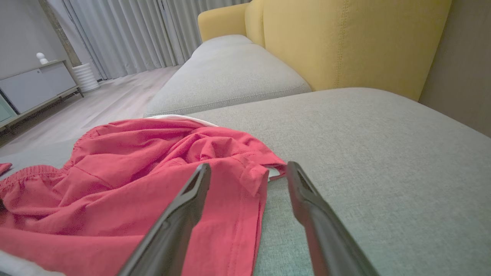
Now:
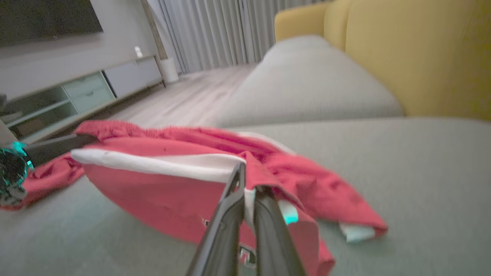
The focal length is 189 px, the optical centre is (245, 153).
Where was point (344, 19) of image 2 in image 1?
[260, 18]
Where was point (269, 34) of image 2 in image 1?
[196, 35]
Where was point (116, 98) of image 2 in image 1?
[19, 114]
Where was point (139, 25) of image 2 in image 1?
[40, 28]
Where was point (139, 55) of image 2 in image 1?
[44, 62]
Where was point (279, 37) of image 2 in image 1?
[205, 37]
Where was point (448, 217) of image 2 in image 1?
[336, 150]
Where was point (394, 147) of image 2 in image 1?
[298, 111]
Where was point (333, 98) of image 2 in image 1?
[254, 84]
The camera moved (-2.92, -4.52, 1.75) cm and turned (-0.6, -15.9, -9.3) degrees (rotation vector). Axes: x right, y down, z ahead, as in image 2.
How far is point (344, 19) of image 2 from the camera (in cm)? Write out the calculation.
In image 1: (260, 18)
Lens distortion: small
Without the rotation = (260, 18) rotated by (0.6, 15.9, 9.3) degrees = (340, 13)
Parallax in y = 13 − 19 = -6 px, too small to triangulate
Estimated depth ≈ 125.8 cm
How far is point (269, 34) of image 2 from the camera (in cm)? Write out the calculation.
In image 1: (196, 35)
Lens distortion: small
Without the rotation = (196, 35) rotated by (0.6, 15.9, 9.3) degrees = (269, 32)
Parallax in y = 32 − 34 = -2 px, too small to triangulate
Estimated depth ≈ 311.2 cm
